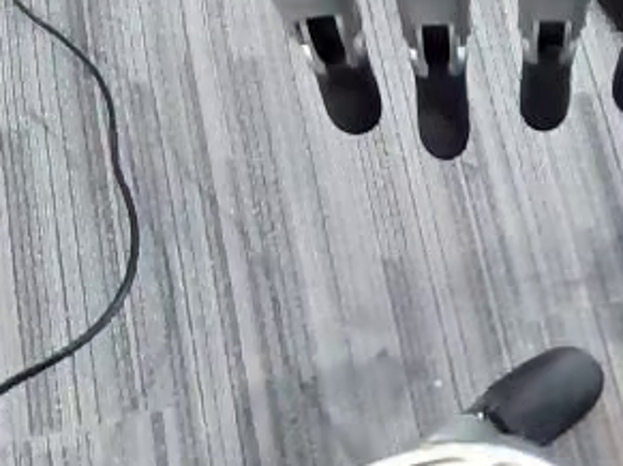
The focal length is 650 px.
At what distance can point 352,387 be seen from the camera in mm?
594

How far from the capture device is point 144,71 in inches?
27.64

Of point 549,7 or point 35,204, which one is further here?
point 35,204

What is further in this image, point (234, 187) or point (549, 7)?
point (234, 187)

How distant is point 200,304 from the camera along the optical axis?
0.635m

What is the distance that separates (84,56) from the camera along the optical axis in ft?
2.352

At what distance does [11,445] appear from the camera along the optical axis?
0.630 m

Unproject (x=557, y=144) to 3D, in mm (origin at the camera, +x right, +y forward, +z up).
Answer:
(243, 612, 90)

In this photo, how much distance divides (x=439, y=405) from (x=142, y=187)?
348mm

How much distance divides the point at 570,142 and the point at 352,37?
51.9 centimetres

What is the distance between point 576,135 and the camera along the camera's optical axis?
611mm

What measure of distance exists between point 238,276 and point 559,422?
1.065 feet

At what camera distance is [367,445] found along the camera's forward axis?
58.0 centimetres

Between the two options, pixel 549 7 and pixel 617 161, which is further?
pixel 617 161

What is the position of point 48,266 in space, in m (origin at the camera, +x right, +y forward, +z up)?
(-0.230, 0.667, -0.030)

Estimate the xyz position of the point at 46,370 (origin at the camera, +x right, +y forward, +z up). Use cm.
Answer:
(-22.4, 64.2, -12.1)

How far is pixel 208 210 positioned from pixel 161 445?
21.3cm

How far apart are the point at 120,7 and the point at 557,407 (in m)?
0.584

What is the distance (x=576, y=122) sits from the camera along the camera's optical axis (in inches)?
24.14

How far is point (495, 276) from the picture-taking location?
593mm

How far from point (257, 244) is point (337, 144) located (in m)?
0.124
